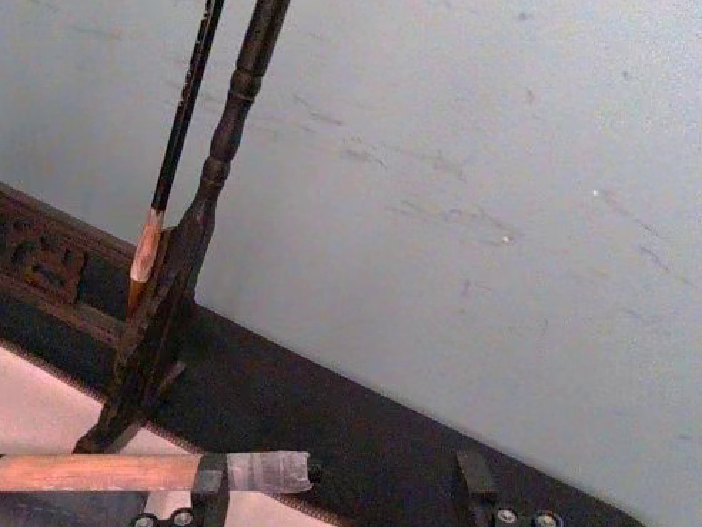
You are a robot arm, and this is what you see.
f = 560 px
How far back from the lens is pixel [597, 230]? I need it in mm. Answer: About 389 mm from the camera.
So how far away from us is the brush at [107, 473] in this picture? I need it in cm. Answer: Close to 19.9 cm.
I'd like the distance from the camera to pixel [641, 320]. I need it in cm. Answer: Maybe 40.1 cm.
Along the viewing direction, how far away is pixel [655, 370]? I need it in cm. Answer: That's 40.9 cm.
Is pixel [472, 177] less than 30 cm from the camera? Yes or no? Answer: No
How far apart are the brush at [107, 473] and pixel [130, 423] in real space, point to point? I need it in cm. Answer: Roughly 10.0 cm.
